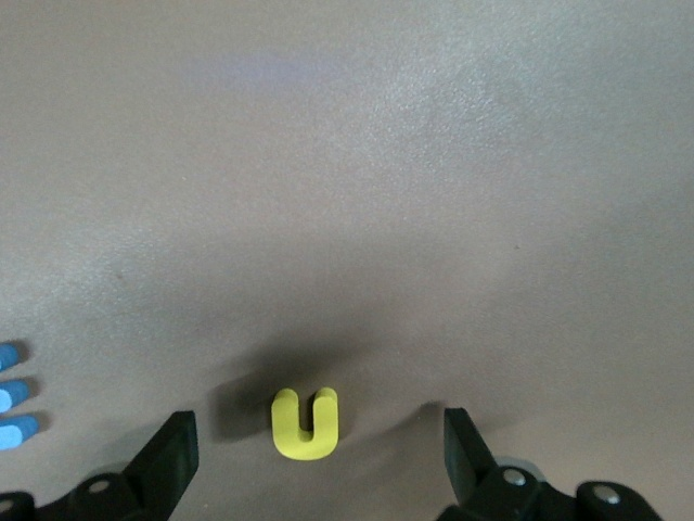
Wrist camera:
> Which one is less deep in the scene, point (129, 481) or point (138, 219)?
Point (129, 481) is nearer.
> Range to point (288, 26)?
0.138m or so.
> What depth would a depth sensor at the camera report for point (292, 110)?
Close to 0.142m.
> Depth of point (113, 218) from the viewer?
Approximately 0.146m.
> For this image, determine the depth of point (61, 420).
Roughly 0.156m from the viewpoint.
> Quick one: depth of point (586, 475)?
The depth is 0.160m.
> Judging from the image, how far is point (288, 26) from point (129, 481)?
Close to 0.145m.
